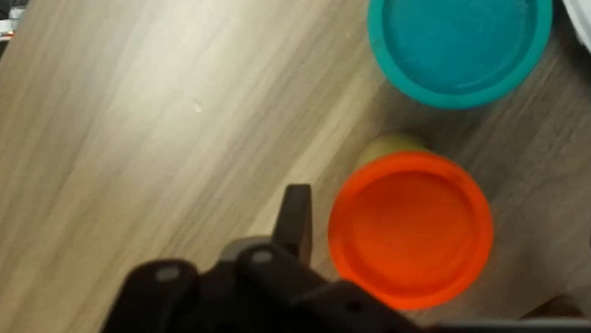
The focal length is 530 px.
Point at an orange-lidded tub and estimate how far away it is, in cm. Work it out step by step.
Position in the image: (411, 230)
Opposite edges: (342, 186), (481, 270)
Apparent span = sqrt((481 - 342)^2 + (270 - 186)^2) = 162 px
True span: about 5.1 cm
Distance = focal length * true span / apparent span = 530 * 5.1 / 162 = 16.7 cm
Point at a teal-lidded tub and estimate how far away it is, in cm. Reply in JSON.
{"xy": [460, 16], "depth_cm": 15.0}
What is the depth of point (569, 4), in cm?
18.0
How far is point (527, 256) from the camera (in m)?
0.224
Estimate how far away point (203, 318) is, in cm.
10.9
